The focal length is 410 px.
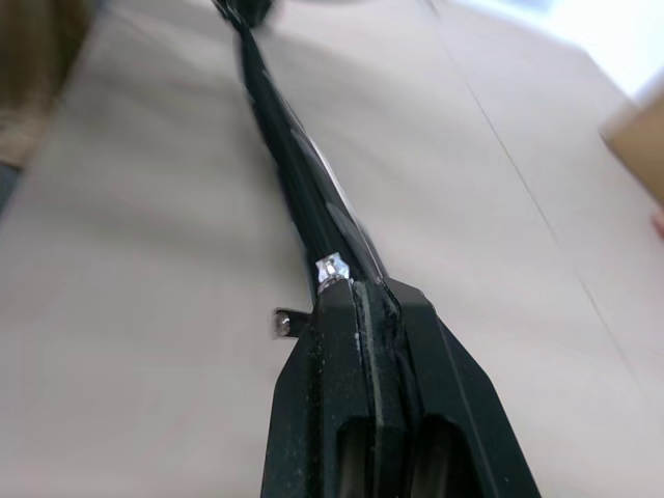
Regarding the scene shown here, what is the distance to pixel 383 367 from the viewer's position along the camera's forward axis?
64mm

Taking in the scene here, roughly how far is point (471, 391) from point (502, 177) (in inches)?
14.63

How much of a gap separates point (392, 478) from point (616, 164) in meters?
0.598

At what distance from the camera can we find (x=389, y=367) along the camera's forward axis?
0.211 ft

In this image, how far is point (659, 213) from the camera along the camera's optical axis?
467 millimetres

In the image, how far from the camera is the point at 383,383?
6.2 centimetres

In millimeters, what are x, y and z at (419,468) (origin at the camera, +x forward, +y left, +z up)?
(60, -14, -33)

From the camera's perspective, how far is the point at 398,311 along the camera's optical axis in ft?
0.241

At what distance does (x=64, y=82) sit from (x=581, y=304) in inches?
16.44

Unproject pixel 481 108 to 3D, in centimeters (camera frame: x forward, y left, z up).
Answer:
(47.7, -18.2, 16.3)

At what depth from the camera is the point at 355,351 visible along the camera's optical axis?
6.5cm

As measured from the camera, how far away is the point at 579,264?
1.128 feet

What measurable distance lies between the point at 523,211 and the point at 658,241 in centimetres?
17.7

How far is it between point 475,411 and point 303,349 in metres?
0.029

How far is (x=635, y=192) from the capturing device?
48.1 cm

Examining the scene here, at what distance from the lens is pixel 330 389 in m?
0.059

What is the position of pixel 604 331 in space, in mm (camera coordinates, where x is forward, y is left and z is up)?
(301, -207, -63)
